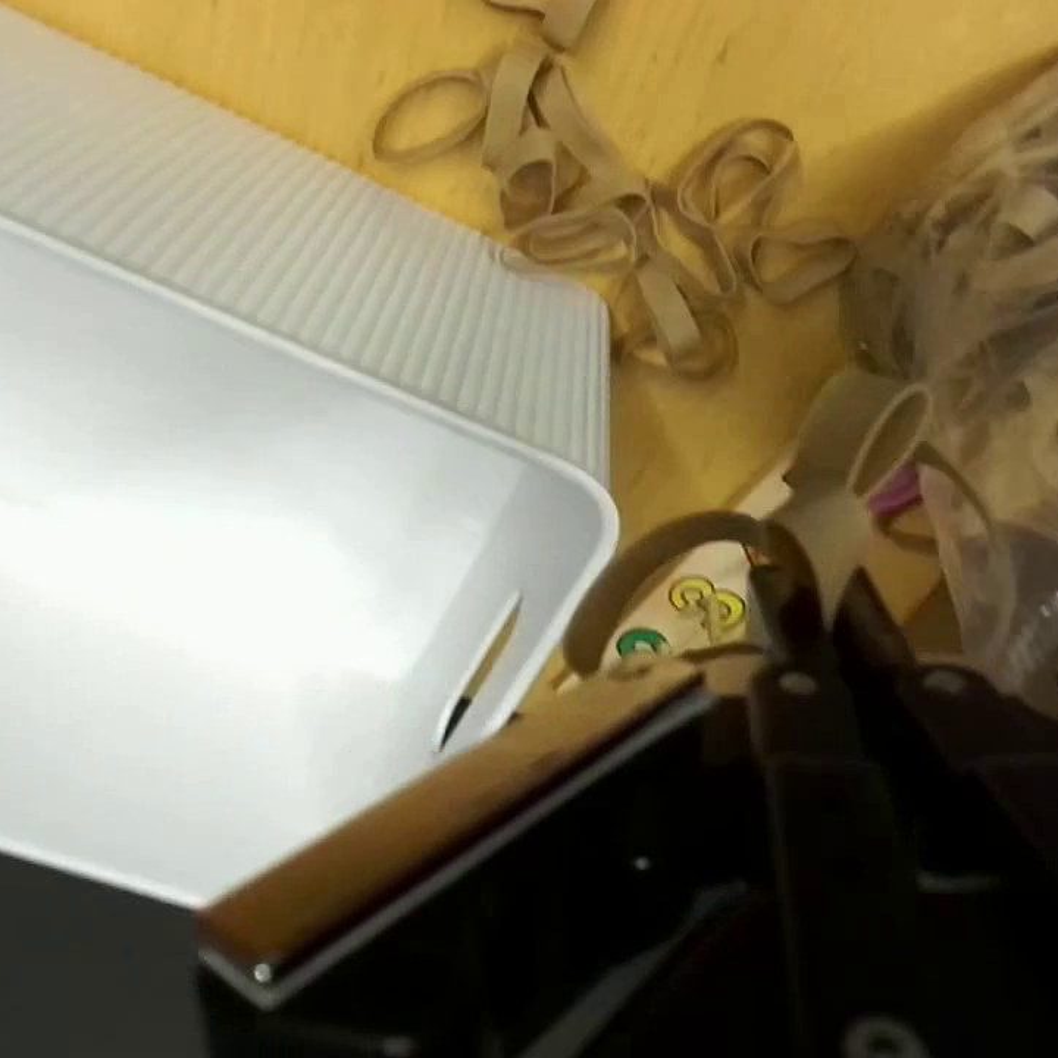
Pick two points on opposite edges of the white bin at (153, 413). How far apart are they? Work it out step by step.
Actual size ≈ 33.0 cm
Edges: (153, 80), (153, 894)
Size in the image = 894 - 80 = 814 px
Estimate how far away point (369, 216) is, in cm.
40.6
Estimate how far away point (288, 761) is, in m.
0.548
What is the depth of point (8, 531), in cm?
54.4
